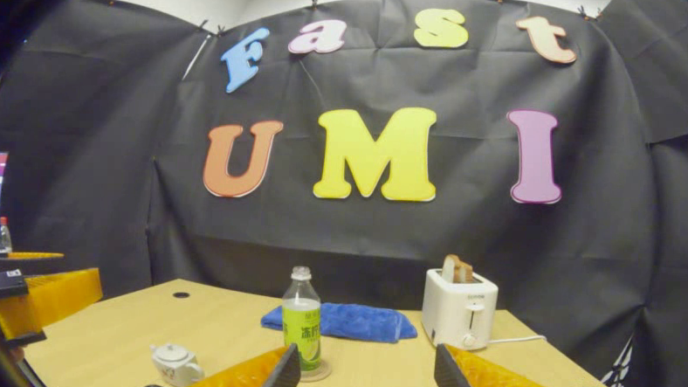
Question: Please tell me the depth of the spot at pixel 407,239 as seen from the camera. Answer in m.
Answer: 0.832 meters

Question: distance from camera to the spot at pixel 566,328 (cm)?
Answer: 61.3 centimeters

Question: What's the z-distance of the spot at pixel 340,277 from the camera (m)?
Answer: 0.878 meters

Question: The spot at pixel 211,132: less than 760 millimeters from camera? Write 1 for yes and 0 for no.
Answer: 0

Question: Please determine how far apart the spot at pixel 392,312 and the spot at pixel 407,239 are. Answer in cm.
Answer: 24.9 centimeters

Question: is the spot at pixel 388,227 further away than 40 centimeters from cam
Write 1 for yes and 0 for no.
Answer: 1

